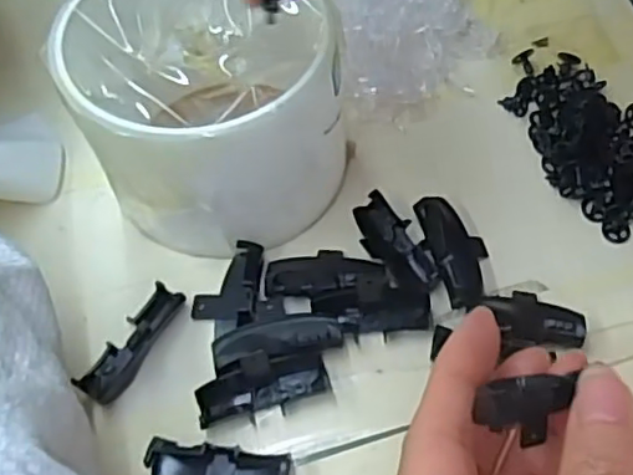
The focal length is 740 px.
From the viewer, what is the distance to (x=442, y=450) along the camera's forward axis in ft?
0.597

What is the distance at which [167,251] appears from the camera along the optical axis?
0.282 m

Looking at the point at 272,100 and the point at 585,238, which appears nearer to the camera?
the point at 272,100

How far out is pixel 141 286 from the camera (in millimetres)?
276

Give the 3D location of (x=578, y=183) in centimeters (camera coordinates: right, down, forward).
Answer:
(10.2, -2.1, 27.7)

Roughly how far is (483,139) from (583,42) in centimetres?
7.6

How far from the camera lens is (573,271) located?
265 millimetres

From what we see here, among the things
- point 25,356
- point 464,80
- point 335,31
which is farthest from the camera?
point 464,80

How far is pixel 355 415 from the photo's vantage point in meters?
0.247

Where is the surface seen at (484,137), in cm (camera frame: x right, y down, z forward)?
(6.9, -4.1, 29.8)

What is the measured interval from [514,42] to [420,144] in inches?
2.85

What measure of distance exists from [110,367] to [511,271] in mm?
141

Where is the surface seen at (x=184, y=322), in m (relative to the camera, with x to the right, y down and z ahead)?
(-0.044, 0.029, 0.268)

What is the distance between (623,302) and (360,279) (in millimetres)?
96

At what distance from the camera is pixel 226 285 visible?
27.2cm

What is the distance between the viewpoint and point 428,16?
322 mm

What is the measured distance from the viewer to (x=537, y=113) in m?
0.299

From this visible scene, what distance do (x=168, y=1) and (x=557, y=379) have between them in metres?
0.171

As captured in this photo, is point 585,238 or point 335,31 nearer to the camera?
point 335,31

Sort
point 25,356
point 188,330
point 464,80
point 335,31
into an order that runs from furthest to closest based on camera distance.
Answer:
1. point 464,80
2. point 188,330
3. point 335,31
4. point 25,356

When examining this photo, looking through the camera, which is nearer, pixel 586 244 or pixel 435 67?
pixel 586 244

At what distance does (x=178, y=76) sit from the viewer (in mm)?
232

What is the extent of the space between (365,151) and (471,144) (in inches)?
1.73
